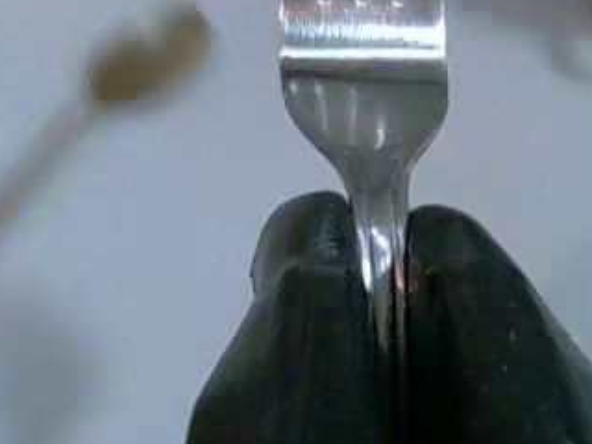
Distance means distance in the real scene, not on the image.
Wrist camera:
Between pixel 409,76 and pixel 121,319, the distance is 13.4 cm.
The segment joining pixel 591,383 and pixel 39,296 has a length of 18.9 cm.
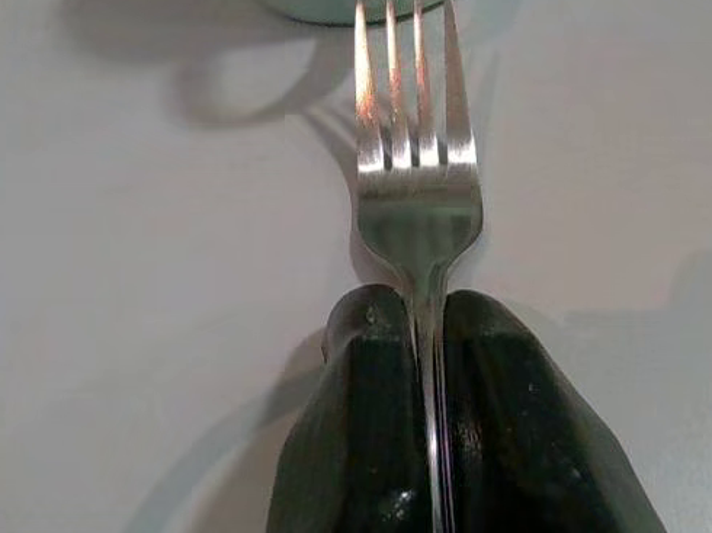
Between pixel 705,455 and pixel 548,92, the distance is 8.9 cm.
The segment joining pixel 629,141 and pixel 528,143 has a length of 2.3 cm.
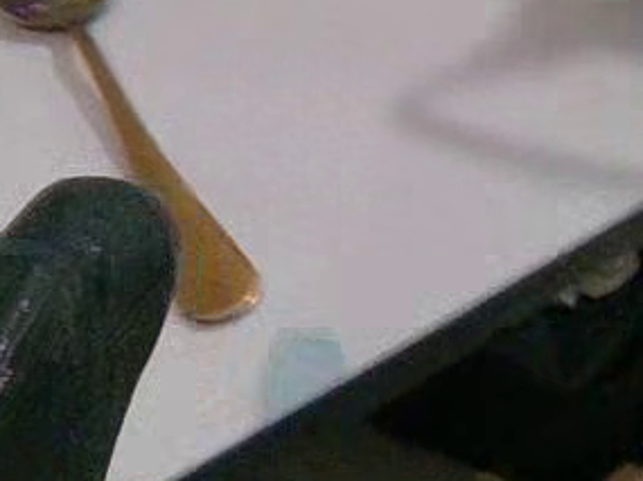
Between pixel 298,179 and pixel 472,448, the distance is 69.7 cm.
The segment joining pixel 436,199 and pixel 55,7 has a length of 14.2 cm.
